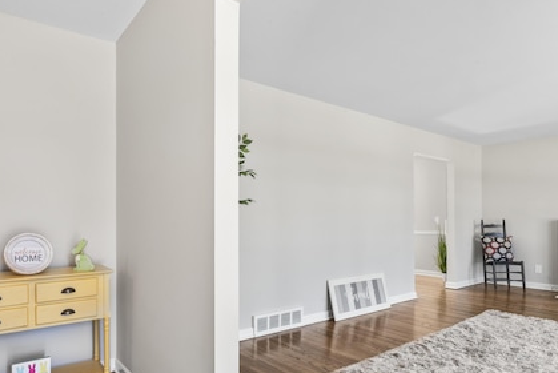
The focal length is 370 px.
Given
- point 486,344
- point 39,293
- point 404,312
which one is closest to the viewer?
point 39,293

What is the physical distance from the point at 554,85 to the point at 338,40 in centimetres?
247

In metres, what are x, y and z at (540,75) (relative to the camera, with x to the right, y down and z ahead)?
(2.30, -0.97, 3.66)

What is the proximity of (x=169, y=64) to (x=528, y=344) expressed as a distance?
3.76m

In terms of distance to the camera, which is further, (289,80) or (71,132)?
(289,80)

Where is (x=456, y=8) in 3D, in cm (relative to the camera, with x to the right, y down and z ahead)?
(107, -108, 249)

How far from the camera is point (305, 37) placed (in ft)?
9.20

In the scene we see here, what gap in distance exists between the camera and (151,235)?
2.14 m

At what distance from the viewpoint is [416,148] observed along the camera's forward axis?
5.56m

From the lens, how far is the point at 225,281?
1594 millimetres

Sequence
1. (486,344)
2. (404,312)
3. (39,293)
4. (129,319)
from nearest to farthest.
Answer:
(39,293), (129,319), (486,344), (404,312)

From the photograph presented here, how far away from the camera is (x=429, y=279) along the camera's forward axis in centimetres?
701

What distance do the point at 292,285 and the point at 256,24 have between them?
245cm

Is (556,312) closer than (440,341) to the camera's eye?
No

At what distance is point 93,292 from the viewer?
2175 millimetres

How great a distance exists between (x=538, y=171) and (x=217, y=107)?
6450mm

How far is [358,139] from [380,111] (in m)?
0.41

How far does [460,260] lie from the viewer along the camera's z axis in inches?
247

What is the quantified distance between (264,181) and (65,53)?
6.44 feet

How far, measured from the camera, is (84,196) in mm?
2529

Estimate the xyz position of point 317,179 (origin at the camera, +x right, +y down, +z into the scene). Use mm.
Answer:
(403, -66, 4141)

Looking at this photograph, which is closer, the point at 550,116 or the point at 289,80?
the point at 289,80

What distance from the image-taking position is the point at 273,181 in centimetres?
371
